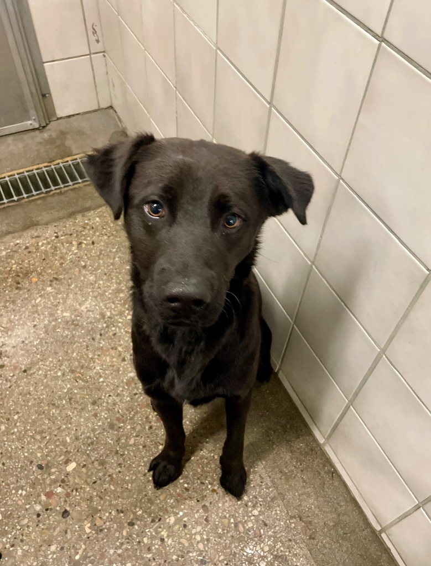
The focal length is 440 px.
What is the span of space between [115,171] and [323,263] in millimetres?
572

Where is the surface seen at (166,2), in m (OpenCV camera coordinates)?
(-0.16, -0.94, 1.48)

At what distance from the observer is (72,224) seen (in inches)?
79.1

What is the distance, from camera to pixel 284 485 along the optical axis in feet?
4.54

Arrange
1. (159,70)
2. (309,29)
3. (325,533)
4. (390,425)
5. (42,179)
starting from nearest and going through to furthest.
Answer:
(309,29) < (390,425) < (325,533) < (159,70) < (42,179)

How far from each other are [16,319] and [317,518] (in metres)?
1.28

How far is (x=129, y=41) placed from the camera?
6.27 ft

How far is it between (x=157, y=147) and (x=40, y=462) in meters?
1.06

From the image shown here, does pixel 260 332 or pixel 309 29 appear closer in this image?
pixel 309 29

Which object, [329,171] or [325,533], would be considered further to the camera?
[325,533]

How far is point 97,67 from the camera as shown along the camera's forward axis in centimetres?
233

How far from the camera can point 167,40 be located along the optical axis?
157cm

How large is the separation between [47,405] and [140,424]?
0.33 metres

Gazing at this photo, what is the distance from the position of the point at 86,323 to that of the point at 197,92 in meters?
0.94

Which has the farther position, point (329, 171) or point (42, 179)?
point (42, 179)

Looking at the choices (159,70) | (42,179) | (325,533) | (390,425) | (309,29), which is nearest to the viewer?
(309,29)

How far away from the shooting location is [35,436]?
4.70 feet

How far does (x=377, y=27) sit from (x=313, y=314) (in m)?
0.74

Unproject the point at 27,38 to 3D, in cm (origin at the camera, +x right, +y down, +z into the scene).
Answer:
(-88, -115, 208)

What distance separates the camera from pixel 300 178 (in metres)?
0.88

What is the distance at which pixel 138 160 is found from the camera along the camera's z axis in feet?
3.00

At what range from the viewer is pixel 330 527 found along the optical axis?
1321 millimetres

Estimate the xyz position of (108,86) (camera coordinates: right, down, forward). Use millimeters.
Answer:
(-589, -1085, 2436)
